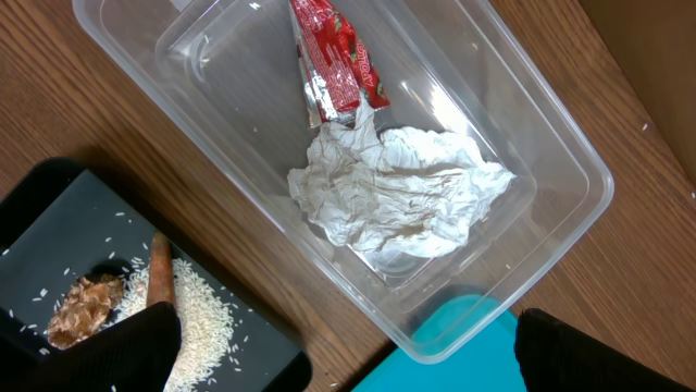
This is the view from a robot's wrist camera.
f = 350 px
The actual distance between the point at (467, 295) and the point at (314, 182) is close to 0.185 m.
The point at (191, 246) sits 0.312 m from the camera.
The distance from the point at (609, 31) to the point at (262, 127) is 0.335 m.
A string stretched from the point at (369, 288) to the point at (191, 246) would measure 0.164 m.
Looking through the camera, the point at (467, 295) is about 0.341 m away.
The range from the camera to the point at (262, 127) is 0.302 m.
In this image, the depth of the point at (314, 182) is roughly 0.287 m.
